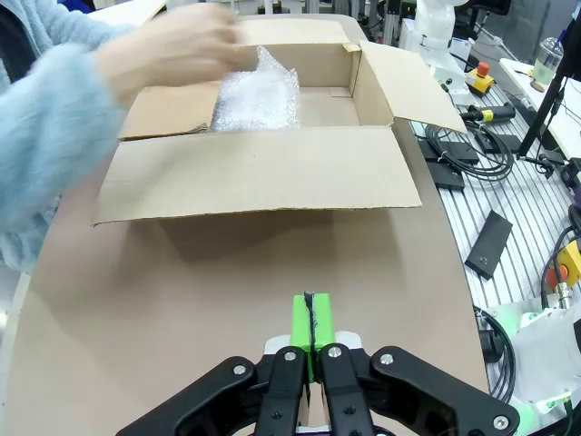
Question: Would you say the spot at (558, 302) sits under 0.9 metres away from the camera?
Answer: yes

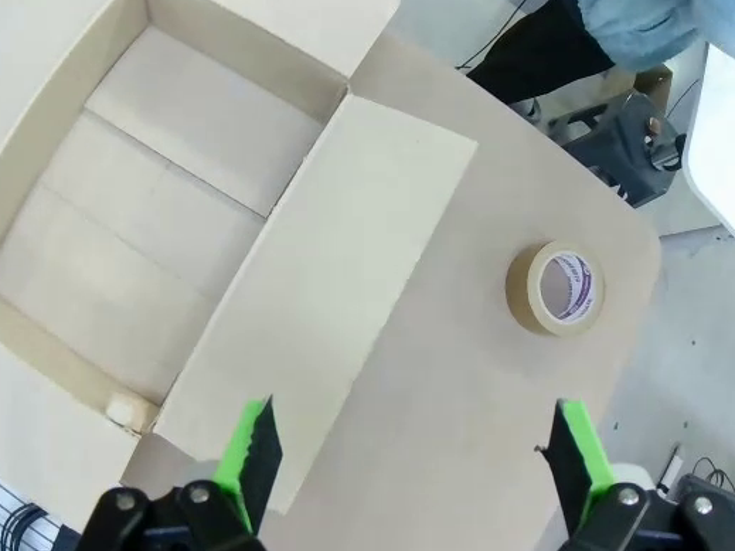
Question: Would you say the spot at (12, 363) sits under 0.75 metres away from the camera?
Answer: yes

